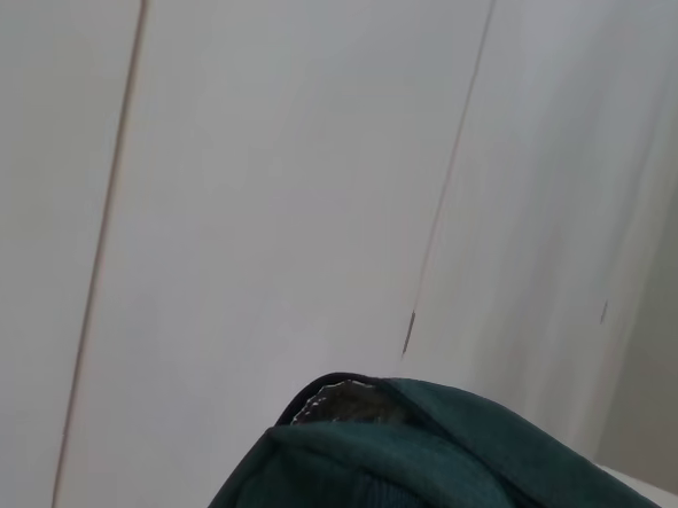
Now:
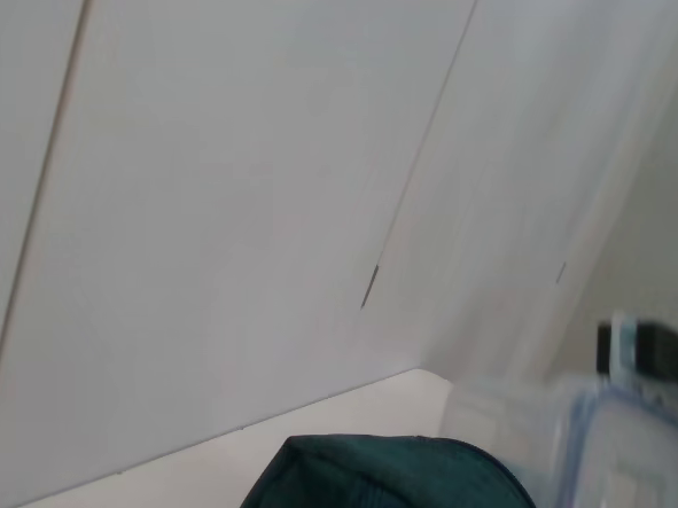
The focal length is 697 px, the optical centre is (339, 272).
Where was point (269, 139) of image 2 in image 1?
[292, 202]
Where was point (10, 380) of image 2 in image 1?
[77, 441]
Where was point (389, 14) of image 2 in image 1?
[391, 80]
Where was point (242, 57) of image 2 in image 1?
[260, 132]
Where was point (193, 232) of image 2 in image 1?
[231, 293]
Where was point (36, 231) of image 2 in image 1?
[91, 301]
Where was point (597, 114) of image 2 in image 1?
[614, 151]
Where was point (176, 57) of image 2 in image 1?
[201, 138]
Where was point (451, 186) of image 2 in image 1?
[475, 232]
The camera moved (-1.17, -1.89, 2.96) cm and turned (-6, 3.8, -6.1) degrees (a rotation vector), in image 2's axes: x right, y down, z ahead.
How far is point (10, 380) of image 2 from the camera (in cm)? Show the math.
Match in image 1: (77, 441)
Lens distortion: small
Without the rotation = (77, 441) rotated by (6, -3.8, 6.1) degrees = (15, 338)
Parallax in y = 338 - 380 = -42 px
Pixels from centre = 338 - 272 = 66 px
Depth = (focal length × move down - pixels from centre × move ahead) / parallax = (697 × (-1.89) - 66 × 2.96) / (-42) = (-1317.33 - 195.36) / (-42) = -1512.69 / (-42) = 36.0 cm
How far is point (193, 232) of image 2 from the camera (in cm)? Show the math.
Match in image 1: (231, 293)
Lens distortion: small
Without the rotation = (231, 293) rotated by (6, -3.8, 6.1) degrees = (185, 206)
Parallax in y = 206 - 232 = -26 px
Pixels from centre = 206 - 272 = -66 px
Depth = (focal length × move down - pixels from centre × move ahead) / parallax = (697 × (-1.89) - (-66) × 2.96) / (-26) = (-1317.33 - (-195.36)) / (-26) = -1121.97 / (-26) = 43.2 cm
